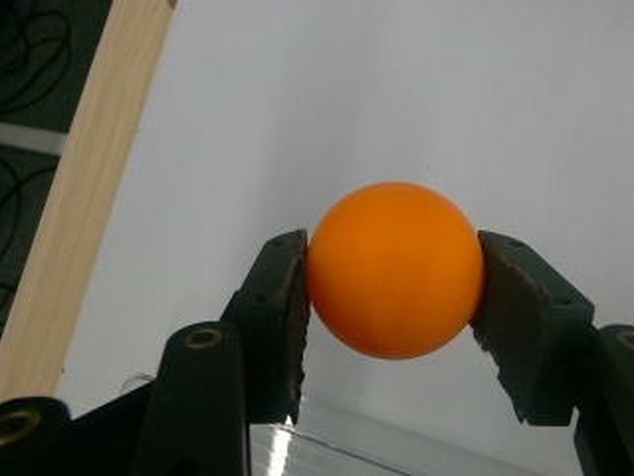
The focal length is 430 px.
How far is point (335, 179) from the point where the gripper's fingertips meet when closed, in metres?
0.200

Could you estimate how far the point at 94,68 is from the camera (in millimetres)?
433

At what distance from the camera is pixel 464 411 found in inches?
9.98

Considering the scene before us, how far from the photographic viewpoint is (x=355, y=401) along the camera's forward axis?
0.906ft

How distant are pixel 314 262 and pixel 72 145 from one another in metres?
0.420

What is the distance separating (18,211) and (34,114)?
0.318m

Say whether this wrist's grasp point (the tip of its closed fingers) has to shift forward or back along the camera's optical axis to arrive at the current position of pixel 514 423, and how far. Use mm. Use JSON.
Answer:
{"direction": "forward", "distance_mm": 131}

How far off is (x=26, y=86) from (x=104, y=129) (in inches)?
52.77

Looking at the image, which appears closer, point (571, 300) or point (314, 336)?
point (571, 300)

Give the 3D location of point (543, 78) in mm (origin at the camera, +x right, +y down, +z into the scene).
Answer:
(148, -104, 268)

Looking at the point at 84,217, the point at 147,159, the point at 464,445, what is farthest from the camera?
the point at 84,217

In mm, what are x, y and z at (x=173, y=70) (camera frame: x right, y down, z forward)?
(-120, -141, 372)

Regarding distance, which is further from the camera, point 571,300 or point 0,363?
point 0,363

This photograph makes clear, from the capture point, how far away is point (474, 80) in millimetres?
284

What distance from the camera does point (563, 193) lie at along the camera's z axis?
25.3 cm

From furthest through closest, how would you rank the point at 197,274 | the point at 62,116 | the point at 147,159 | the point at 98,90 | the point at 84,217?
the point at 62,116 > the point at 98,90 > the point at 84,217 > the point at 147,159 > the point at 197,274

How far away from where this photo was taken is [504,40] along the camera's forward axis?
0.281m

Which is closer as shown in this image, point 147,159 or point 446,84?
point 446,84

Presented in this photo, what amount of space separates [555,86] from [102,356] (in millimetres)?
383

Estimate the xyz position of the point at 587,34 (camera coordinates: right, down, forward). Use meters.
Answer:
(0.175, -0.132, 0.263)

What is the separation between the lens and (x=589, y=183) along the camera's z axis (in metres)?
0.249

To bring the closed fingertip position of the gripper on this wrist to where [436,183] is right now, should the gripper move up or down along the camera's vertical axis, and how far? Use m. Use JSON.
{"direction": "up", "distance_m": 0.044}

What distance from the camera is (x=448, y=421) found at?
0.256m

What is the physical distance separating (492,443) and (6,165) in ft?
5.250

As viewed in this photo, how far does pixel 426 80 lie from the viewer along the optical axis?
295 mm

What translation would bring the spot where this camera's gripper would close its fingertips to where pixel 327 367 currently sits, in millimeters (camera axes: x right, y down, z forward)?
(-12, 79, 174)

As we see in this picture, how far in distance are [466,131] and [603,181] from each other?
0.292 ft
